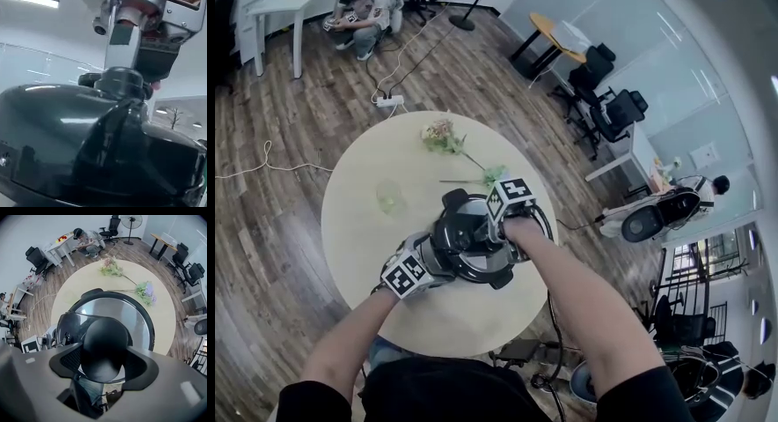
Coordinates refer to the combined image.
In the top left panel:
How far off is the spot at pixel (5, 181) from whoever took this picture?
64 mm
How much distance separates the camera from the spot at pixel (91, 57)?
4287 mm
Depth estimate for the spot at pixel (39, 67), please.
3778 mm
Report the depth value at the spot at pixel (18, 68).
3587 mm
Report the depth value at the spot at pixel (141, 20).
162 mm
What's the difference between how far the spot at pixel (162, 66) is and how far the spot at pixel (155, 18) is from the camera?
52 mm
